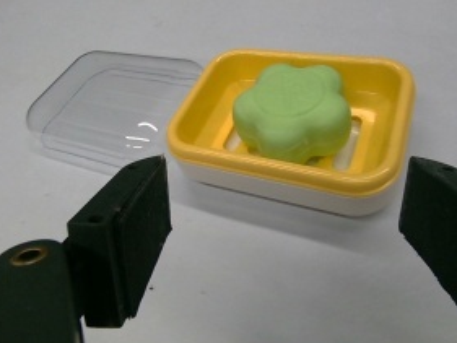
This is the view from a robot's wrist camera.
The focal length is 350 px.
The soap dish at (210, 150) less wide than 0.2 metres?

yes

